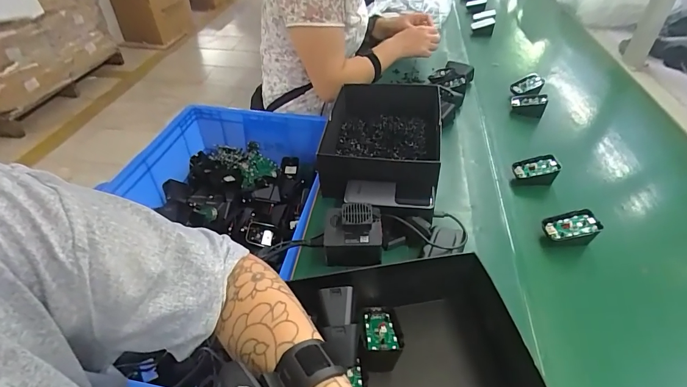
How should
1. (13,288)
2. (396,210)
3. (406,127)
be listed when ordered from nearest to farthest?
(13,288) → (396,210) → (406,127)

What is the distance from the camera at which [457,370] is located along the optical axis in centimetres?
40.4

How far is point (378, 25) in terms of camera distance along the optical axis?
105.6 centimetres

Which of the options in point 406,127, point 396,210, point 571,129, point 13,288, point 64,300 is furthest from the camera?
point 571,129

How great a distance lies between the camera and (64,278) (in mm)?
215

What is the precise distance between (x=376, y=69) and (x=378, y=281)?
609mm

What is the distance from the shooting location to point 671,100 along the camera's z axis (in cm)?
103.2

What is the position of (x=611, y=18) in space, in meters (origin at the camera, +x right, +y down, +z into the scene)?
(0.903, -0.588, 1.278)

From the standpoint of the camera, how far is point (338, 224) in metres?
0.52

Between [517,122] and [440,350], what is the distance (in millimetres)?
604

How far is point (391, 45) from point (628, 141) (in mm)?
794

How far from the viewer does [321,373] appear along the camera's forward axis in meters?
0.25

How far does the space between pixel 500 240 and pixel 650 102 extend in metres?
0.84

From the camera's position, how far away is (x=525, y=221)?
1.973ft

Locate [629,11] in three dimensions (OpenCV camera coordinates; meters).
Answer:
(0.938, -0.595, 1.246)

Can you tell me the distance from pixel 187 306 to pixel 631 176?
1.43 metres

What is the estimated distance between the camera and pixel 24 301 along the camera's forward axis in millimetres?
195

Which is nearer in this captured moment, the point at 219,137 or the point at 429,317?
the point at 429,317

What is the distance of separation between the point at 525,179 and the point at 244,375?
0.56 meters

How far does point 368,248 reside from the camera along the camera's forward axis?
49.5 cm

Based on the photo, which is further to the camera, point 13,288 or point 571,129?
point 571,129

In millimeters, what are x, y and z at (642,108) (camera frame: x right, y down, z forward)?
(832, -237, 1056)

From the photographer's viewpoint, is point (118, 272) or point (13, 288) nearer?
point (13, 288)
